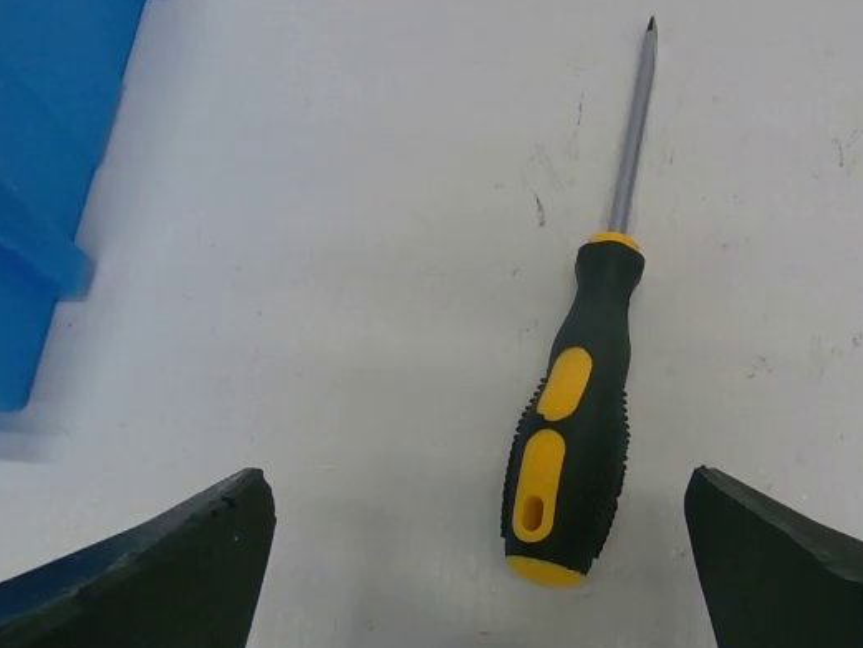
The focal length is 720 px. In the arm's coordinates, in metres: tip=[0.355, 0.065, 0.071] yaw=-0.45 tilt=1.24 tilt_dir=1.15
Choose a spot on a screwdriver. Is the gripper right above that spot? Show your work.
Screwdriver: at (562, 491)
Going straight down, the gripper lands at: (496, 518)
Error right in the picture ≈ 0.018 m
Error up in the picture ≈ 0.005 m
Picture right, in the arm's axes = (cos(yaw), sin(yaw)) = (cos(-0.45), sin(-0.45)) = (0.900, -0.435)
Picture up, in the arm's axes = (-sin(yaw), cos(yaw)) = (0.435, 0.900)
Move = error right × picture right + error up × picture up = 0.018 × (0.900, -0.435) + 0.005 × (0.435, 0.900) = (0.018, -0.003) m
Target = tip + move = (0.355, 0.065) + (0.018, -0.003) = (0.373, 0.062) m
Length of the move = √(0.018² + (-0.003)²) = 0.018 m
Lined up (within 0.02 m)? 0.018 < 0.02, so yes
